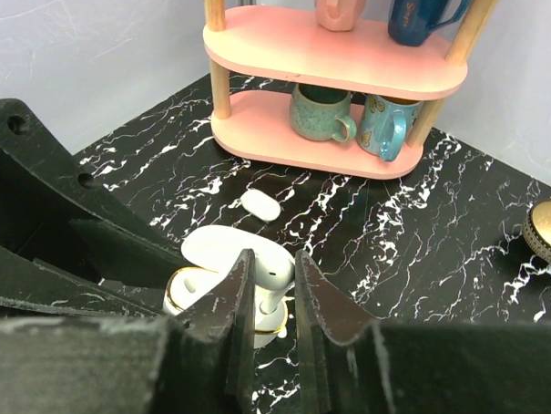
Between pixel (385, 57) and the pink shelf seen at (341, 67), what's the distance?
7.6 centimeters
between pixel (71, 336) and the pink shelf seen at (341, 67) which is further from camera
the pink shelf seen at (341, 67)
Find the depth of pixel (385, 57).
51.9 centimeters
